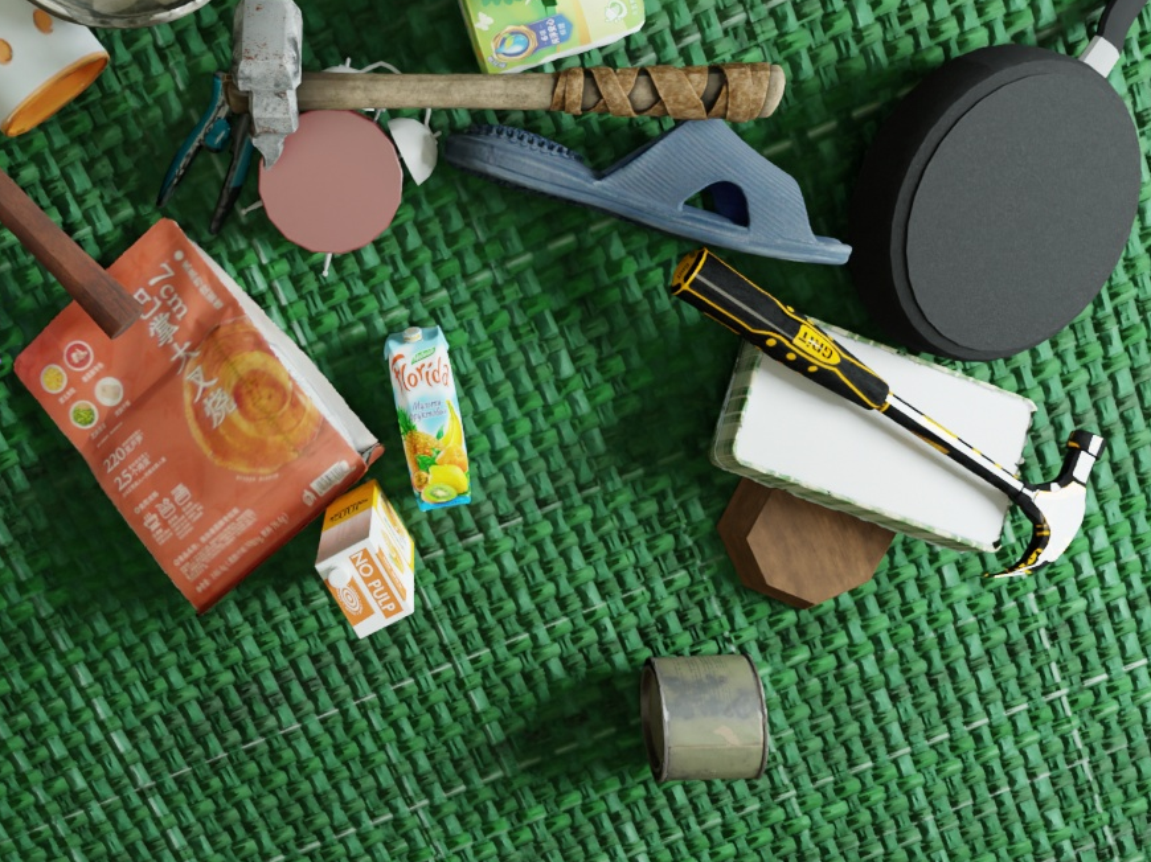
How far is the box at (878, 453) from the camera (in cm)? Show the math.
Opposite edges: (721, 403), (1010, 506)
True size ≈ 20.9 cm
Size in pixels = √((1010 - 721)² + (506 - 403)²) = 307 px
Focal length ≈ 1210 px
Distance = focal length · true size / size in pixels = 1210 · 20.9 / 307 = 82.4 cm
